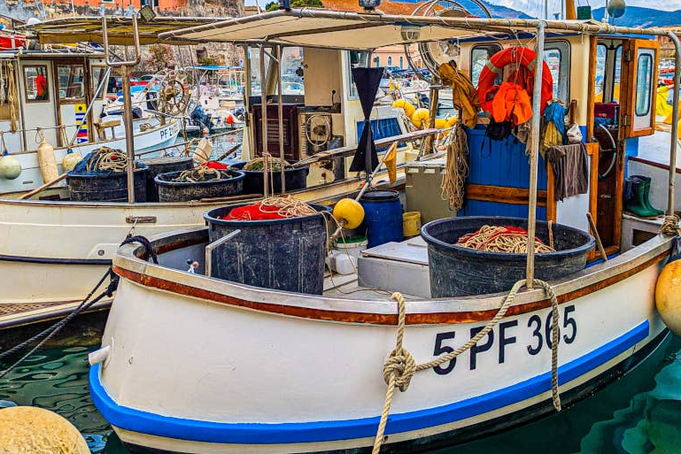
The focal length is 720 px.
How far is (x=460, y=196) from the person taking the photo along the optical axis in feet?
22.7

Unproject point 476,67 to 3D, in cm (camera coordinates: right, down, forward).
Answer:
(140, -164, 736)

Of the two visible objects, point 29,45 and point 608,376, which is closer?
point 608,376

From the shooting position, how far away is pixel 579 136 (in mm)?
6474

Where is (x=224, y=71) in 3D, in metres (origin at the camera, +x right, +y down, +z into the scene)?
(-9.10, -12.22, 55.35)

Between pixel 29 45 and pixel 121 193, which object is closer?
pixel 121 193

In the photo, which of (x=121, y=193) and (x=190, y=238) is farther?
(x=121, y=193)

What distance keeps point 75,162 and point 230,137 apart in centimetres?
1749

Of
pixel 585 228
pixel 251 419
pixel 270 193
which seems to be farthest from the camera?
pixel 270 193

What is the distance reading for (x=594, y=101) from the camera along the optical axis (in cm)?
708

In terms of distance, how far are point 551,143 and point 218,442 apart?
3681 millimetres

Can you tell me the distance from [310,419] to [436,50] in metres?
3.50

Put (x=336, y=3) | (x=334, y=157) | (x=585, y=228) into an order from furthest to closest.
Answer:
(x=336, y=3), (x=334, y=157), (x=585, y=228)

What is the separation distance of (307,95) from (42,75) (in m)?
8.96

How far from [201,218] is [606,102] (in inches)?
180

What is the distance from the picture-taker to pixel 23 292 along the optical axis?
809 centimetres

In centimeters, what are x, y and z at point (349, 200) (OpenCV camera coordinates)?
(10, -30, 806)

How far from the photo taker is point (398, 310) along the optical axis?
4.42m

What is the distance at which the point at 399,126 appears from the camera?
39.8 ft

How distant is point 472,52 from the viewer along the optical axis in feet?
23.8

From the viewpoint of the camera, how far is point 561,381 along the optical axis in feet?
18.0

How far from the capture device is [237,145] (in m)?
11.8

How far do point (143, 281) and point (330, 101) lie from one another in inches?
271
